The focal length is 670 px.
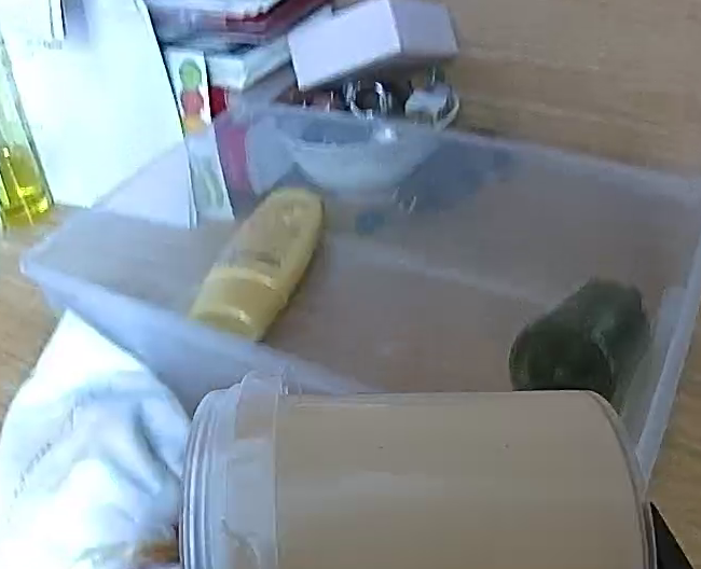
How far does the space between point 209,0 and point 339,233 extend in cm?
15.1

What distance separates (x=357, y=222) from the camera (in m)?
0.371

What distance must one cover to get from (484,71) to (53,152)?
0.989ft

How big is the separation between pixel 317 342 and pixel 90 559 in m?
0.147

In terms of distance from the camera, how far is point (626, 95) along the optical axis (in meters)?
0.359

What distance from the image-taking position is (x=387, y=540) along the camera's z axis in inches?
3.07

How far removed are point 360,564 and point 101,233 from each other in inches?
10.27

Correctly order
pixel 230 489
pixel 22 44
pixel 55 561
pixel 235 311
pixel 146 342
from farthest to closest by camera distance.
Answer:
pixel 22 44, pixel 235 311, pixel 146 342, pixel 55 561, pixel 230 489

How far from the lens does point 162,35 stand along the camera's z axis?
1.138ft

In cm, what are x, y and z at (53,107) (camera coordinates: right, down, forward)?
(-20.6, -12.4, 41.6)

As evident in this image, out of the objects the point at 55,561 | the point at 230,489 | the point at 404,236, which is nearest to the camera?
the point at 230,489

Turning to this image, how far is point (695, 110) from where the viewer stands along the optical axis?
341 mm

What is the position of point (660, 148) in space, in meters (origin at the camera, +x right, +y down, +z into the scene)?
(0.184, -0.086, 0.365)

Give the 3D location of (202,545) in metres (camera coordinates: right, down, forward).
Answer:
(-0.020, 0.033, 0.080)

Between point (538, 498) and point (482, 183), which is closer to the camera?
point (538, 498)

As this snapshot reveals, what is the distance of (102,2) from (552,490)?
355 mm

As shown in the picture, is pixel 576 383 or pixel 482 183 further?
pixel 482 183

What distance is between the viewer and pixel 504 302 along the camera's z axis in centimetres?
31.5

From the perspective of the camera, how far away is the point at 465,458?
87 mm

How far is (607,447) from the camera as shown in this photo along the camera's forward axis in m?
0.092

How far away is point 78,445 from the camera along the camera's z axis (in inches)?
8.58

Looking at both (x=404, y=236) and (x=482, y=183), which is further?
(x=404, y=236)

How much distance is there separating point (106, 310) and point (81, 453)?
54 millimetres
